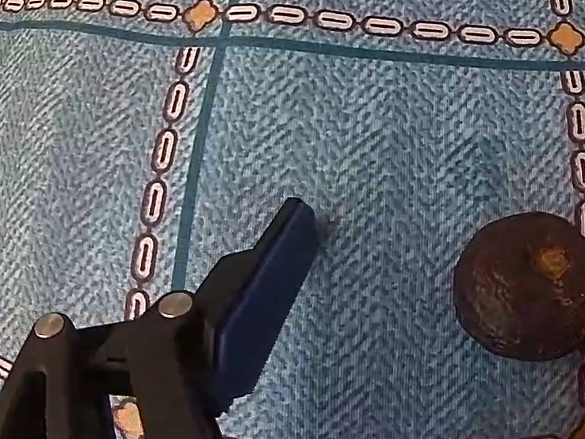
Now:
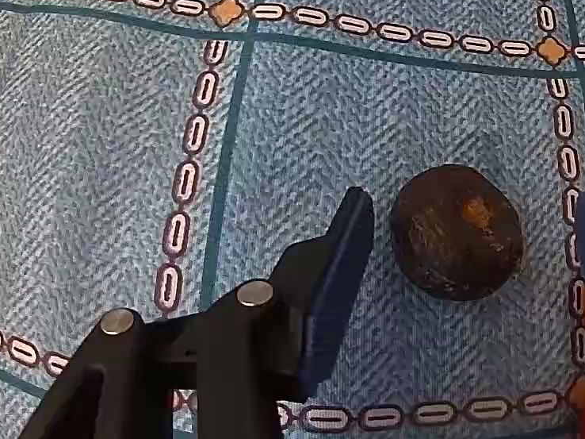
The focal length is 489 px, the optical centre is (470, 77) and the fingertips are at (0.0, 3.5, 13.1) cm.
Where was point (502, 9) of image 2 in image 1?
out of view
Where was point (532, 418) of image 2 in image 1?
out of view
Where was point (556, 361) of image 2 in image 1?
[558, 403]
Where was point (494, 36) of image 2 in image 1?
[498, 23]
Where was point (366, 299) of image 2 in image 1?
[338, 334]
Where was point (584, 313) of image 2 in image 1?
out of view
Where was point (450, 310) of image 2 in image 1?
[438, 346]
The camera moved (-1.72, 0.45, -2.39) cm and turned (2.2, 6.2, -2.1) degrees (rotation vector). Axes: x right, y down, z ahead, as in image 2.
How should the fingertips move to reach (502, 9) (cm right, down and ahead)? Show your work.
Match in image 1: out of view, so can't triangulate
Estimated depth ≈ 19.9 cm
Right of the camera = (x − centre x) × depth ÷ focal length = (502 − 470) × 19.9 ÷ 489 = 1.3 cm
Down from the camera = (y − centre y) × depth ÷ focal length = (9 − 77) × 19.9 ÷ 489 = -2.8 cm
Offset = (right, down, depth) − fingertips = (1.3, -2.8, 19.9) − (0.0, 3.5, 13.1) = (1.3, -6.3, 6.8) cm
Would closing now pinch that exact spot? no
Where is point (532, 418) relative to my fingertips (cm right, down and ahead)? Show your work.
Match in image 1: out of view, so can't triangulate
Estimated depth ≈ 11.7 cm
Right of the camera ≈ 1.8 cm
Down from the camera ≈ 10.0 cm
Offset = (right, down, depth) − fingertips = (1.8, 10.0, 11.7) − (0.0, 3.5, 13.1) = (1.8, 6.5, -1.4) cm
Would closing now pinch that exact spot? no
